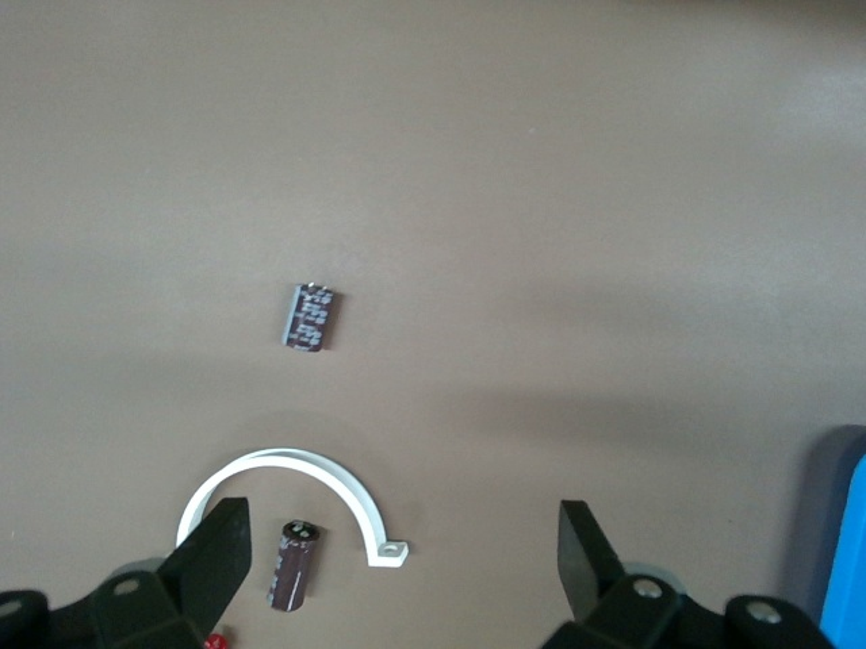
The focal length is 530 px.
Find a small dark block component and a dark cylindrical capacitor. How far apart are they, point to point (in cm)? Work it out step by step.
Small dark block component: at (310, 315), depth ≈ 38.5 cm
Dark cylindrical capacitor: at (297, 565), depth ≈ 40.1 cm
Offset across the image ≈ 19.3 cm
Depth offset = 40.1 − 38.5 = 1.6 cm
Distance = √(offset across the image² + depth offset²) = √(19.3² + 1.6²) = 19.4 cm
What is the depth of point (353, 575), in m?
0.427
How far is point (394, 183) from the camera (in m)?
0.398
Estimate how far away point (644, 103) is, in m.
0.382
